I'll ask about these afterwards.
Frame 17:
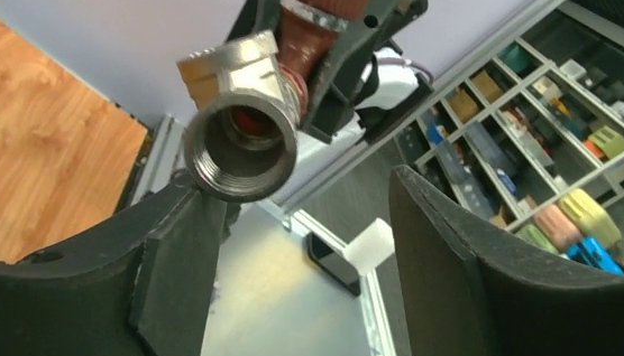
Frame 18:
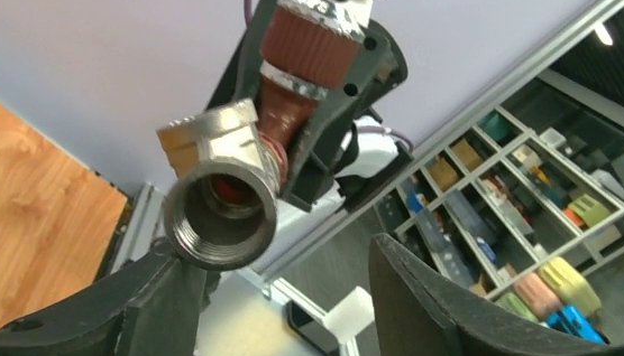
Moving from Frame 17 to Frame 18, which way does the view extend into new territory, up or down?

up

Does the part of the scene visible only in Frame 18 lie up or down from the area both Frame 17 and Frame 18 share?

up

